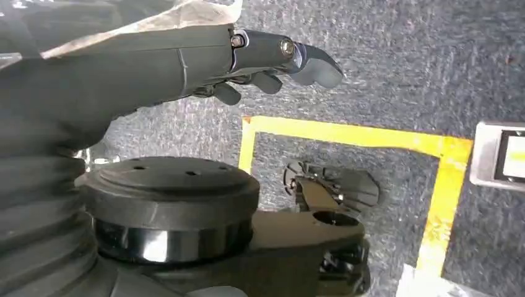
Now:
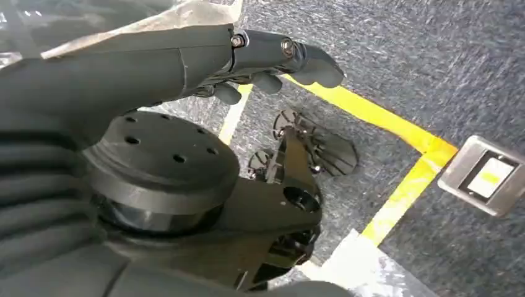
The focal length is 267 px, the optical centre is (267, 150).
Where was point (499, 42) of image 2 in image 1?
[458, 38]
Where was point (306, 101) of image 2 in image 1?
[307, 148]
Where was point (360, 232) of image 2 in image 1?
[414, 265]
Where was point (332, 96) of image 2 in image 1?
[330, 135]
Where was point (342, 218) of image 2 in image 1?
[388, 256]
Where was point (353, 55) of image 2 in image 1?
[335, 93]
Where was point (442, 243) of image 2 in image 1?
[511, 247]
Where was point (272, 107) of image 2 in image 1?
[276, 166]
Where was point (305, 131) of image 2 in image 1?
[316, 175]
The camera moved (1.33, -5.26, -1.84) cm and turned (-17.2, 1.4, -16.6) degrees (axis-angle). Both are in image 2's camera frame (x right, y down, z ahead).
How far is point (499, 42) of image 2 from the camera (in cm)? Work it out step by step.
Match in image 1: (458, 38)
Lens distortion: small
Corrected for the turn = (458, 38) rotated by (17.2, -1.4, 16.6) degrees = (516, 5)
Disparity in y = 5 − 42 = -37 px
Pixels from centre = 5 − 150 = -145 px
Depth = (focal length × move down − pixels from centre × move ahead) ÷ disparity = (267 × (-5.26) − (-145) × (-1.84)) ÷ (-37) = (-1404.42 − 266.8) ÷ (-37) = -1671.22 ÷ (-37) = 45.2 cm
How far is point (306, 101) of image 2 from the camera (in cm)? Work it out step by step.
Match in image 1: (307, 148)
Lens distortion: small
Corrected for the turn = (307, 148) rotated by (17.2, -1.4, 16.6) degrees = (313, 78)
Disparity in y = 78 − 101 = -23 px
Pixels from centre = 78 − 150 = -72 px
Depth = (focal length × move down − pixels from centre × move ahead) ÷ disparity = (267 × (-5.26) − (-72) × (-1.84)) ÷ (-23) = (-1404.42 − 132.48) ÷ (-23) = -1536.9 ÷ (-23) = 66.8 cm
